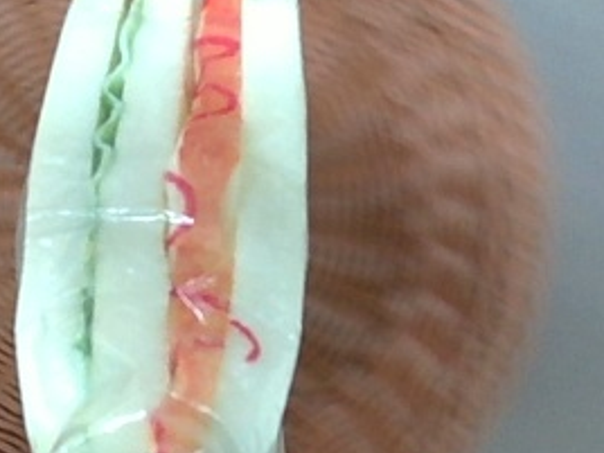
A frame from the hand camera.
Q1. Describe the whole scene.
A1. A pale item that looks like a sandwich in clear plastic wrap has a green frilly layer and an orange-red layer showing between its white layers. Behind it is a round, brown, ridged object that looks like a woven basket or tray, with a plain grey surface visible at the right.

Q2. From this vantage point, how far off is the point at (203, 237), in millimetres? Answer in a sentence.
A2. The point at (203, 237) has a depth from the camera of 145 millimeters.

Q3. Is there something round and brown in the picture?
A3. Yes, there is.

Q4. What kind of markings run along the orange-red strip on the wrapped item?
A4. Curvy red or pink lines

Q5. Distance from camera: which is greater, the surface at (357, 244) or the surface at (235, 237)? Answer in a sentence.
A5. Comparing the surface at (235, 237) and the surface at (357, 244), the more distant object is the surface at (357, 244).

